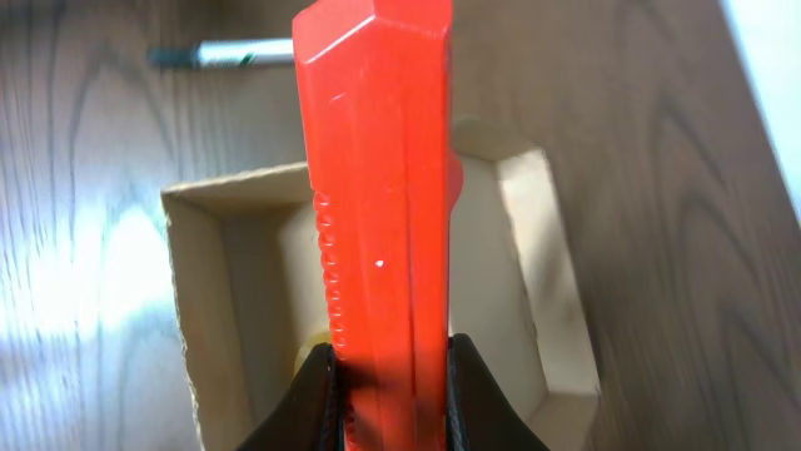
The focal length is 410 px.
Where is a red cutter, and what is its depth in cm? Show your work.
Location: (376, 188)
Opposite edges: (318, 227), (447, 222)
Span in pixels = sqrt((447 - 318)^2 + (227 - 222)^2) = 129 px
Real span ≈ 2.3 cm
Distance = focal length * real span / span in pixels = 410 * 2.3 / 129 = 7.3 cm
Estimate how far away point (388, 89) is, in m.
0.063
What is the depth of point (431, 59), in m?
0.062
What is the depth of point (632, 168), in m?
0.365
